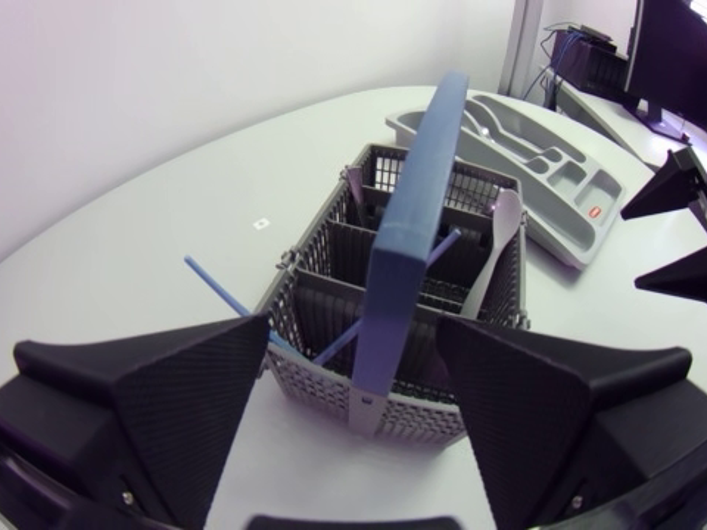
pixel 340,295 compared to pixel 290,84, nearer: pixel 340,295
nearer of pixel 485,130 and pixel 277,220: pixel 277,220
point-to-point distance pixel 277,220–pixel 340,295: 217mm
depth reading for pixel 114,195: 441mm
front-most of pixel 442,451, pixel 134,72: pixel 442,451
